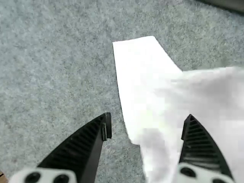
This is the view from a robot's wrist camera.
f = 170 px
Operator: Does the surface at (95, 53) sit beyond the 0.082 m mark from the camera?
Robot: Yes
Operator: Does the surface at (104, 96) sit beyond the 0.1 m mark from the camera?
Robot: Yes
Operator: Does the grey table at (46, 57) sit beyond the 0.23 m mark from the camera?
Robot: No
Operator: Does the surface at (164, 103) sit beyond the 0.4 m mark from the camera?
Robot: No
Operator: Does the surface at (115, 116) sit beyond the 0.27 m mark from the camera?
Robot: No
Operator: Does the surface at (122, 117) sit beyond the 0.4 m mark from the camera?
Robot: No
